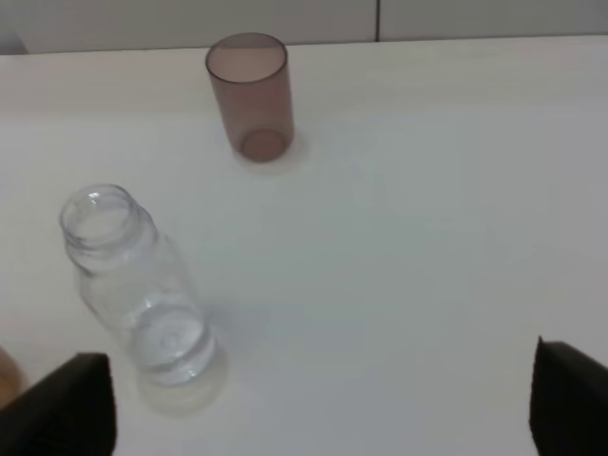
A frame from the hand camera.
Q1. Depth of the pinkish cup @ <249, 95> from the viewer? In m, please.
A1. 0.496

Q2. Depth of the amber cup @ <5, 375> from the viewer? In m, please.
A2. 0.413

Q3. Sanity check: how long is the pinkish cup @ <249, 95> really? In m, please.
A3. 0.118

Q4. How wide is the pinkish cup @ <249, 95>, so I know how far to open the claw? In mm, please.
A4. 66

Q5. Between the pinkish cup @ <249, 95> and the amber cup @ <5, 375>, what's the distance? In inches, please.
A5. 11.2

